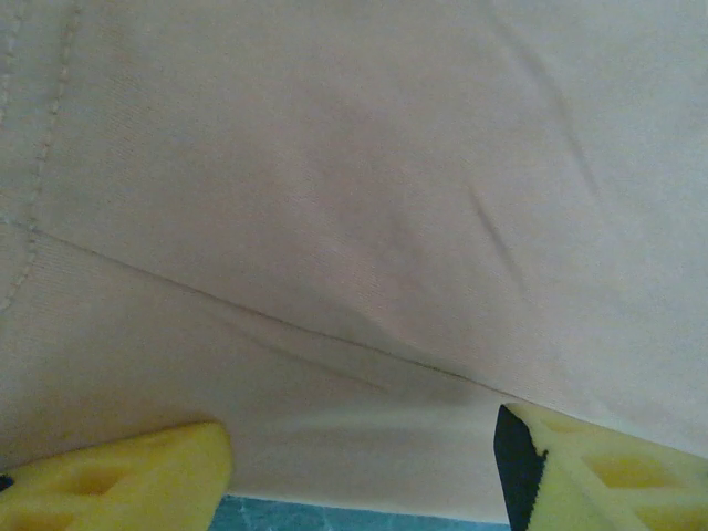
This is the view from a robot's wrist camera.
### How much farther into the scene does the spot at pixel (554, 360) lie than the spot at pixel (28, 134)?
0.043 m

